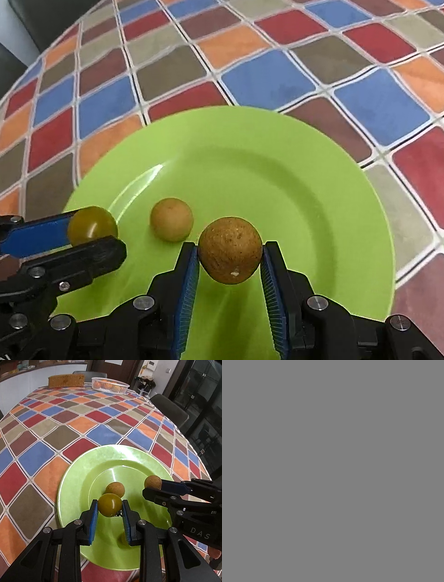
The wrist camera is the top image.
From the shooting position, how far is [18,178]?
0.25 meters

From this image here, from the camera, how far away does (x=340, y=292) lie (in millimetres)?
133

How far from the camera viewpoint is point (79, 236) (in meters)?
0.13

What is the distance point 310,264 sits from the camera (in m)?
0.15

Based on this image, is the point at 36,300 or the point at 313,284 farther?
the point at 313,284

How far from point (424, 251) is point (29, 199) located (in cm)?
33.2

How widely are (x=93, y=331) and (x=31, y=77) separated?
47.3cm

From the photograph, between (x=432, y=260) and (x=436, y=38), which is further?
(x=436, y=38)

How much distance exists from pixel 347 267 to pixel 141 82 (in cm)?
25.7

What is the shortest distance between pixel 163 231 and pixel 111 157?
7.9 cm

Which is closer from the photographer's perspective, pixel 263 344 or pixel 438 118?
pixel 263 344

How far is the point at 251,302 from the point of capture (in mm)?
148

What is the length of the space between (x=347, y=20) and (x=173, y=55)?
0.21 meters

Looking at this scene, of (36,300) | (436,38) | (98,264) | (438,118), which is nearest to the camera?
(36,300)

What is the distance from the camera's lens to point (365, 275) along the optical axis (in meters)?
0.13

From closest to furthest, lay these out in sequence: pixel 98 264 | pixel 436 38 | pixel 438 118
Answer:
pixel 98 264 < pixel 438 118 < pixel 436 38

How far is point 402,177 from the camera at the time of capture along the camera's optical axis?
17.0 cm

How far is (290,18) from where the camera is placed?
0.29 meters

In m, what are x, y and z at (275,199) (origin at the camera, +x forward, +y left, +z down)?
(0.175, -0.033, 0.012)

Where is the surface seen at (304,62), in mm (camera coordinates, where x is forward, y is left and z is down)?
(245, -79, -112)

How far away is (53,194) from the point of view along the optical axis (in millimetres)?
226

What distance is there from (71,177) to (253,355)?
8.17 inches

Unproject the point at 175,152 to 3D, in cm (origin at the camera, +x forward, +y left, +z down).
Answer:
(20.1, 3.3, -1.9)
